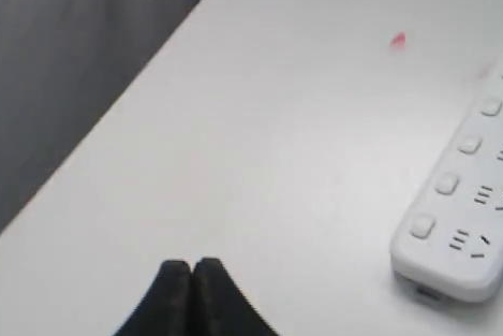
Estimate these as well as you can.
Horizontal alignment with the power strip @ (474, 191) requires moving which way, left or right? Right
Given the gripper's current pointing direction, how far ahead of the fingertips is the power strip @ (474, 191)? 269 mm
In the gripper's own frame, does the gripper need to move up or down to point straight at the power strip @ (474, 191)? Down
